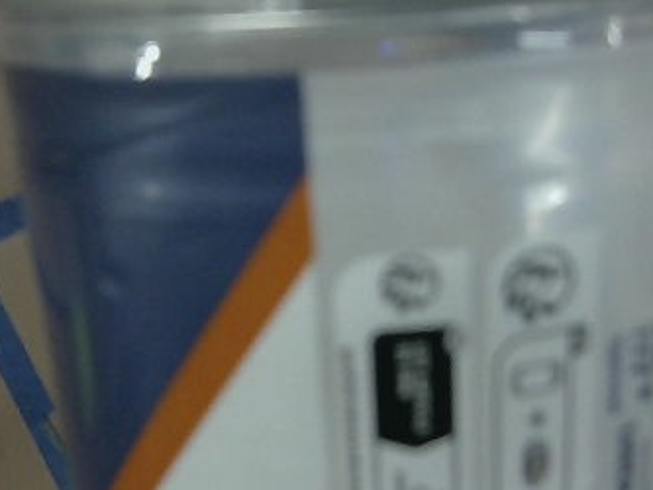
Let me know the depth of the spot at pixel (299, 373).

9.2 centimetres

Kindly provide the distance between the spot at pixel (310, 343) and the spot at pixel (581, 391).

4.1 centimetres

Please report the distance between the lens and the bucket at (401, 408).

9.3 centimetres

